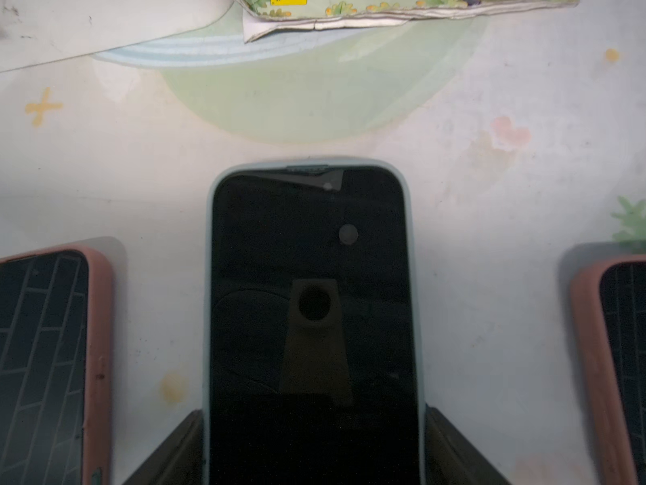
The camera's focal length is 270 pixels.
camera-nearest of the spot at pixel 453,152 and the spot at pixel 507,395 ... The spot at pixel 507,395
the spot at pixel 120,216 depth ... 12.9 centimetres
the spot at pixel 435,165 depth from viewpoint ... 12.5 centimetres
d(the spot at pixel 453,152, the spot at pixel 69,134) ... 19.5 centimetres
d(the spot at pixel 563,180, the spot at pixel 628,239) ... 3.1 centimetres
the spot at pixel 628,239 distance from viewpoint ... 11.1 centimetres
further back: the spot at pixel 69,134 or the spot at pixel 563,180 ... The spot at pixel 69,134
the spot at pixel 507,395 distance from the spot at pixel 120,216 ... 18.0 centimetres
